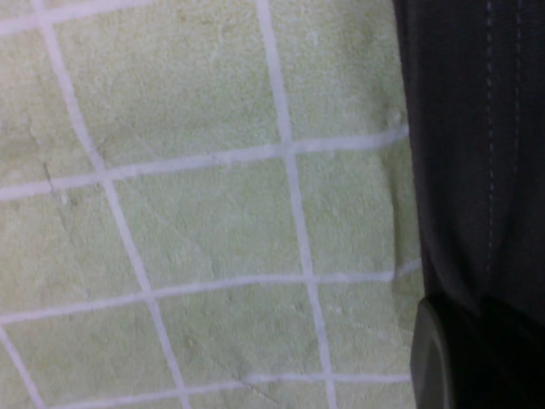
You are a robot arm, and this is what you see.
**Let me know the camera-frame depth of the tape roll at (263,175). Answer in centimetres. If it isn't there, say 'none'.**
none

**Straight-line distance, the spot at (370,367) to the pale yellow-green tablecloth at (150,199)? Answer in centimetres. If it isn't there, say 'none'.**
8.7

